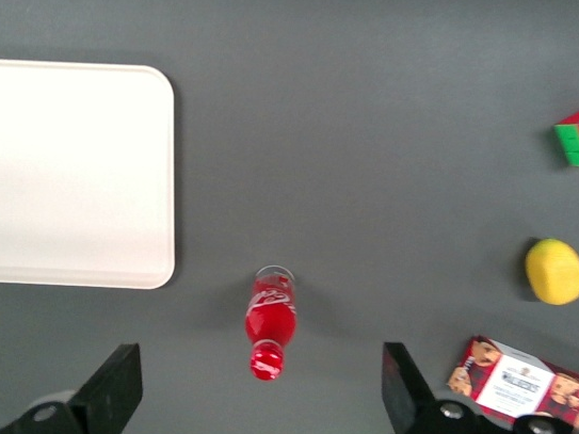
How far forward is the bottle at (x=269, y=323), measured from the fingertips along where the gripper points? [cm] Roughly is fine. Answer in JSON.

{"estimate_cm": 22}

